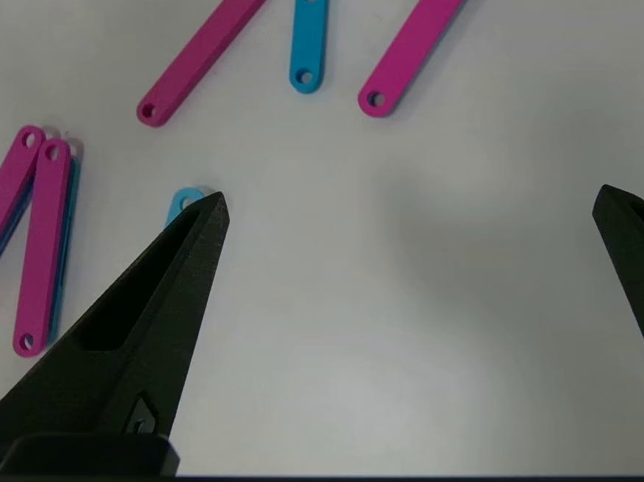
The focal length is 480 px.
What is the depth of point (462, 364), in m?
0.24
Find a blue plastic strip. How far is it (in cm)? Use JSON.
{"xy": [310, 23], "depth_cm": 27.2}
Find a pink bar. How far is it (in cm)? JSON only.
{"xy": [438, 6], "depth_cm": 25.5}
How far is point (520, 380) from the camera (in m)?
0.23
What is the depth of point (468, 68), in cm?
26.1
